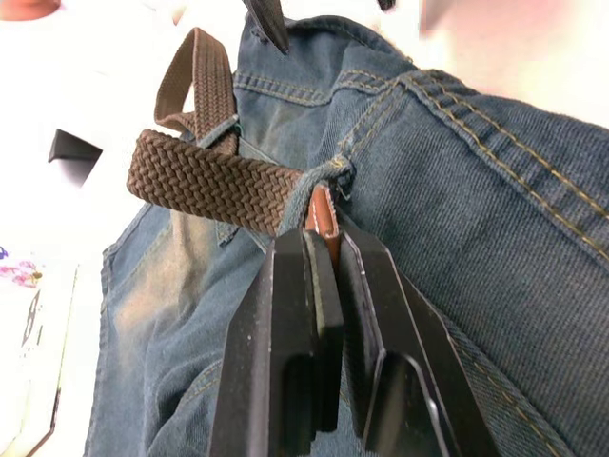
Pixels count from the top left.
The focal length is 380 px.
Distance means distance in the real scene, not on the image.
- How far is the spot at (450, 286) away from the spot at (325, 388)?
- approximately 0.045 m
- How far is the spot at (315, 309) away from the spot at (404, 249)?
- approximately 0.045 m
- How far is the spot at (414, 41) away from the spot at (542, 286)?
- approximately 0.148 m
- Is the separation between the spot at (404, 249) and the camera under 0.06 m? Yes or no?
- no
- Check: the spot at (315, 309) nearer than 0.04 m to camera? Yes or no?
- no
- What's nearer the camera in this picture, the spot at (368, 367) or the spot at (414, 41)?
- the spot at (368, 367)
